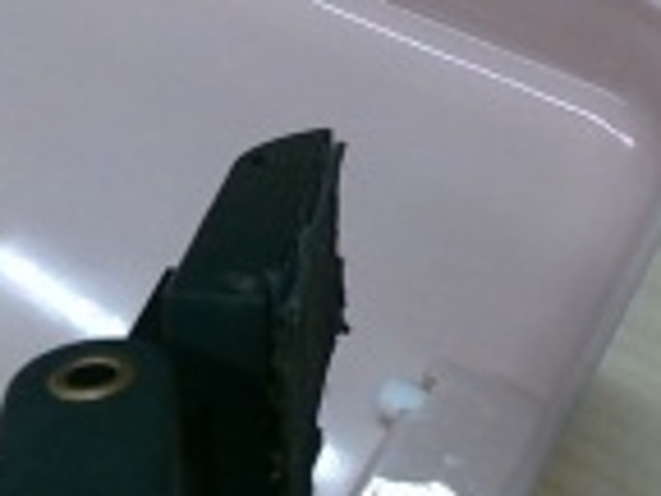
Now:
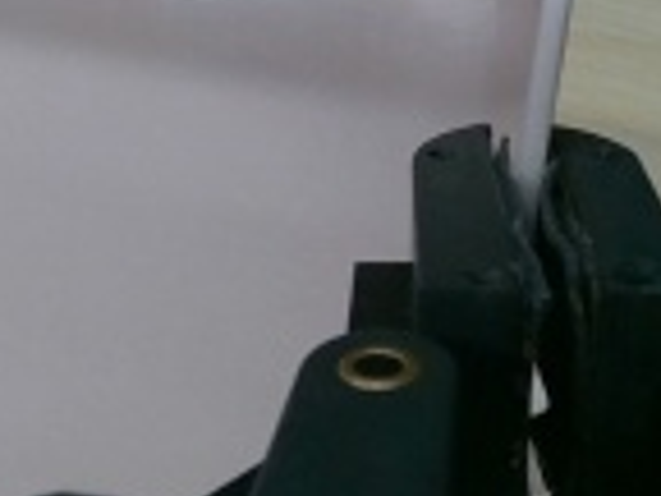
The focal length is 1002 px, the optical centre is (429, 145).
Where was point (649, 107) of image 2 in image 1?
out of view
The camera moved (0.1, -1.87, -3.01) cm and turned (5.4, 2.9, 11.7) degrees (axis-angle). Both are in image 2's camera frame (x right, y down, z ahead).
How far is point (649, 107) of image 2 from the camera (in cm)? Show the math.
Match in image 1: out of view, so can't triangulate
Depth ~ 33.0 cm
